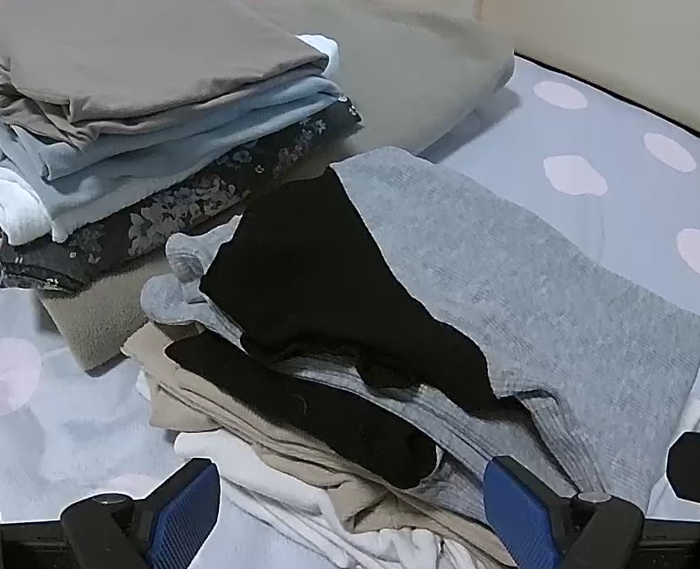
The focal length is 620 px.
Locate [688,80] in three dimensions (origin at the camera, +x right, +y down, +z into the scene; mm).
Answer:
(419, -260, 667)

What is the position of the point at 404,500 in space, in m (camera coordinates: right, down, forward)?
(0.023, 0.091, 0.253)

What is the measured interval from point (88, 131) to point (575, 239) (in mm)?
375

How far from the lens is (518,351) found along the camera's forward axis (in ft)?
0.909

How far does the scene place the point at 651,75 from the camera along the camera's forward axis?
2.273ft

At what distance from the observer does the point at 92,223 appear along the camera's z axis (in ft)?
1.112

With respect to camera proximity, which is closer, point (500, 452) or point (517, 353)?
point (500, 452)

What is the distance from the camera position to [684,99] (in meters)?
0.683

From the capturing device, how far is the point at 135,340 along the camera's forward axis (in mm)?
312

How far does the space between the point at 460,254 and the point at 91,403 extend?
0.222 metres

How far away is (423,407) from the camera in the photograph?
23.7cm

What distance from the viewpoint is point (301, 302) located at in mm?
267

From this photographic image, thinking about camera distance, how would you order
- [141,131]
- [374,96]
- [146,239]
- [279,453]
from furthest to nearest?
[374,96] → [146,239] → [141,131] → [279,453]

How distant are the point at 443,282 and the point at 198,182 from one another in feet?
0.584

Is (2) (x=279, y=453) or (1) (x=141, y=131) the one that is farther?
(1) (x=141, y=131)

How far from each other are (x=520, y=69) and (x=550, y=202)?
1.009 ft

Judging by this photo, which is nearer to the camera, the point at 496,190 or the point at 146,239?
the point at 146,239

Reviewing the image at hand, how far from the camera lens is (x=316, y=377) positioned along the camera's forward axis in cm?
25.2

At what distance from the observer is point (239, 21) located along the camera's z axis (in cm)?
40.2

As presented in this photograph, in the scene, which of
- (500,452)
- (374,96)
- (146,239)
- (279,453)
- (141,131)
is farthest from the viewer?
(374,96)

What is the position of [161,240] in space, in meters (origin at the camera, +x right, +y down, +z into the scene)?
(-0.116, -0.028, 0.373)

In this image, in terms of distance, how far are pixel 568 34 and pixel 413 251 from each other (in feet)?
1.877

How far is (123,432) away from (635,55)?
715mm
